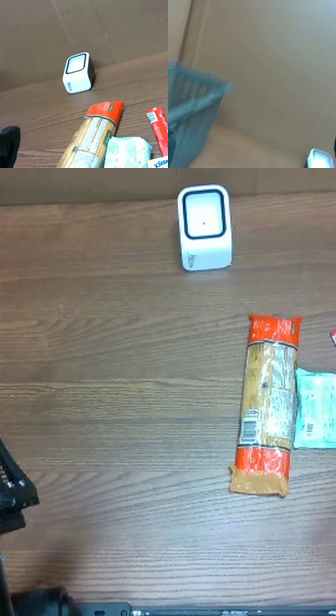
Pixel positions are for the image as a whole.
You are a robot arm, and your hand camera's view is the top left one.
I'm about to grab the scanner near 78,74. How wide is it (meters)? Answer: roughly 0.115 meters
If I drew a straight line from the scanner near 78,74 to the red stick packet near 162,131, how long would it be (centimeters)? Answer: roughly 31.6 centimeters
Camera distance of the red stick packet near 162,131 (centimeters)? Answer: roughly 29.3 centimeters
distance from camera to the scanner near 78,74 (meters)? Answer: roughly 0.533 meters
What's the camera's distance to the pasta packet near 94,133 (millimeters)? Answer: roughly 312 millimeters
